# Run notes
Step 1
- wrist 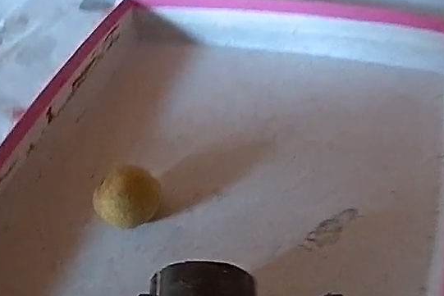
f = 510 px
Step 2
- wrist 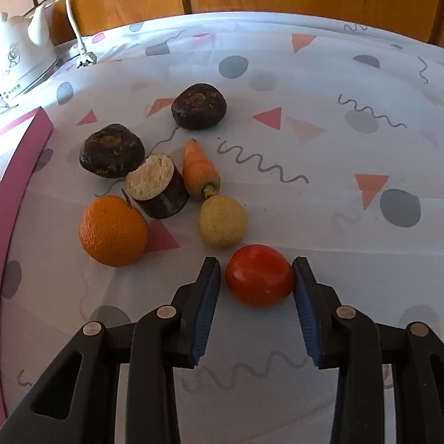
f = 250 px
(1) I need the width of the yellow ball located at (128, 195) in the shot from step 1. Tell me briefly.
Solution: I'd estimate 2.8 centimetres.
